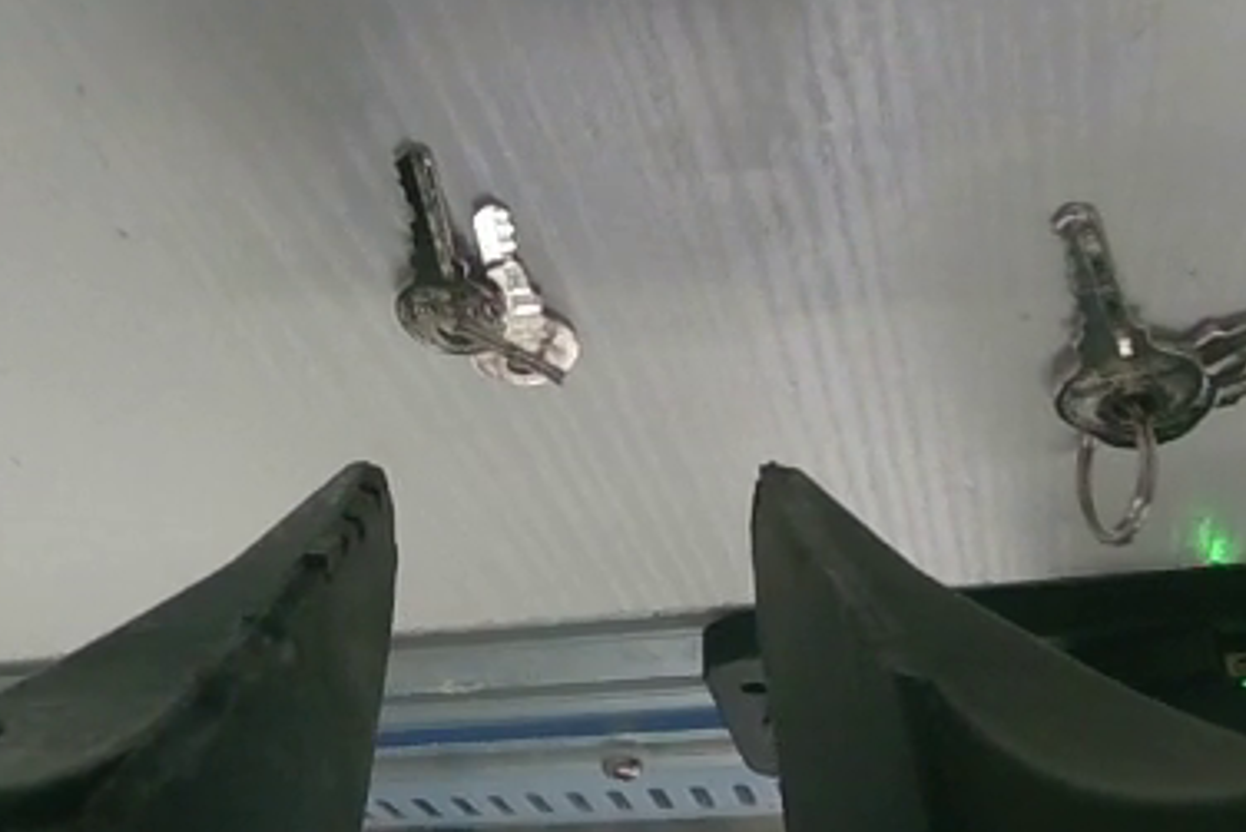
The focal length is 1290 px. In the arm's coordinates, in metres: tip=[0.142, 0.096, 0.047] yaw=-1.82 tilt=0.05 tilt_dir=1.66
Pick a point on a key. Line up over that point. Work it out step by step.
Key: at (1131, 379)
Where the gripper would land: (590, 280)
Error right in the picture ≈ 0.074 m
Error up in the picture ≈ -0.012 m
Picture right, in the arm's axes = (cos(yaw), sin(yaw)) = (cos(-1.82), sin(-1.82)) = (-0.247, -0.969)
Picture up, in the arm's axes = (-sin(yaw), cos(yaw)) = (0.969, -0.247)
Move = error right × picture right + error up × picture up = 0.074 × (-0.247, -0.969) + (-0.012) × (0.969, -0.247) = (-0.030, -0.069) m
Target = tip + move = (0.142, 0.096) + (-0.030, -0.069) = (0.112, 0.027) m
Length of the move = √((-0.030)² + (-0.069)²) = 0.075 m
Lined up before the move (within 0.02 m)? 0.075 ≥ 0.02, so no
